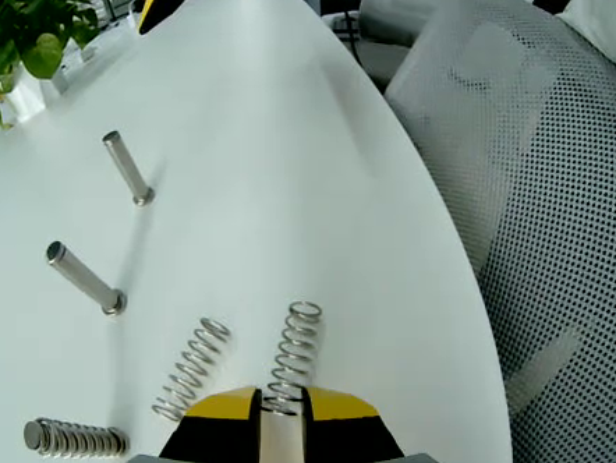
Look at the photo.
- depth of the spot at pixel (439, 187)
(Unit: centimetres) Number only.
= 22.4
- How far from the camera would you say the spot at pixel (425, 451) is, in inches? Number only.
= 3.9
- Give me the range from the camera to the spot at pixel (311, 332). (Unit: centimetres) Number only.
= 13.5
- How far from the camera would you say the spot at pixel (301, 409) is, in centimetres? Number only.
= 11.0
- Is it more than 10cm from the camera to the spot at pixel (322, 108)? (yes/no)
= Yes
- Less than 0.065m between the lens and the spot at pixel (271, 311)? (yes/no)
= No
